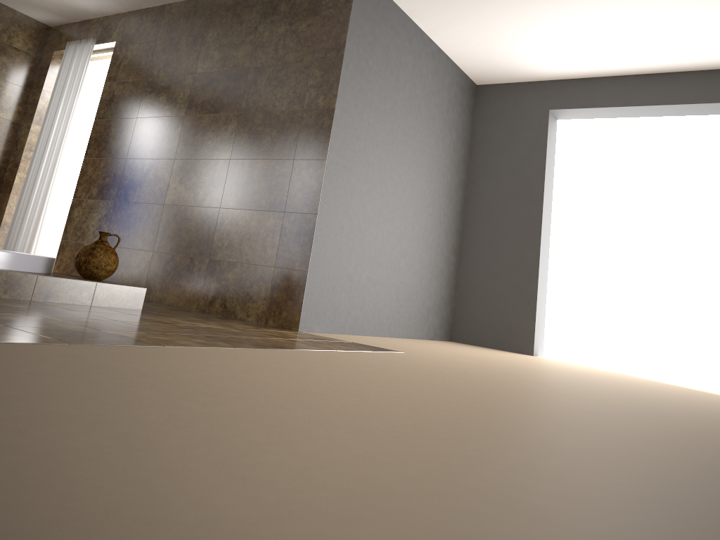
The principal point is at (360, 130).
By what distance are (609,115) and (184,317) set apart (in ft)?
13.6

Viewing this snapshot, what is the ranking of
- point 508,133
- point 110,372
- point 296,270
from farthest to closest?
1. point 508,133
2. point 296,270
3. point 110,372

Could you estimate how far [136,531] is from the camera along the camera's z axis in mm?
551

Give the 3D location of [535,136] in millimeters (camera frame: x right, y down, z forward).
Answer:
(1647, 55, 5705)

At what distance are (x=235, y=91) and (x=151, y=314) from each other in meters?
1.88

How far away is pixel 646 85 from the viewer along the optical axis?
532 centimetres

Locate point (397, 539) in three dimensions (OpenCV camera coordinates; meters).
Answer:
(0.04, 0.42, 0.63)

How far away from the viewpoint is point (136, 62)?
5.38 meters

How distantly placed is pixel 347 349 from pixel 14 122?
4.75 m

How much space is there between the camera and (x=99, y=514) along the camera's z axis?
22.7 inches

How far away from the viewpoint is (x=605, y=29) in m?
4.69

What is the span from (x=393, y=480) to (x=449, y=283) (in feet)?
15.8

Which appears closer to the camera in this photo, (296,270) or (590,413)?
(590,413)

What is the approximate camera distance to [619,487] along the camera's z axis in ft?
3.25

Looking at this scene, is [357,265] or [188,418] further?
[357,265]

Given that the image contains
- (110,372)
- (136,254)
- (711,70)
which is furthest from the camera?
(711,70)

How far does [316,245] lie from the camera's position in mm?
3821

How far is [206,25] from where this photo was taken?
16.5 ft

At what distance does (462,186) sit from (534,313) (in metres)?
1.30

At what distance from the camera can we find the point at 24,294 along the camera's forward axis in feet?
9.48

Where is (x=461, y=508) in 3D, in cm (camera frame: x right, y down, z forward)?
(13, 47, 76)

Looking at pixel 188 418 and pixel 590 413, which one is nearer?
pixel 188 418

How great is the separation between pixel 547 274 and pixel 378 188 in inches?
81.8
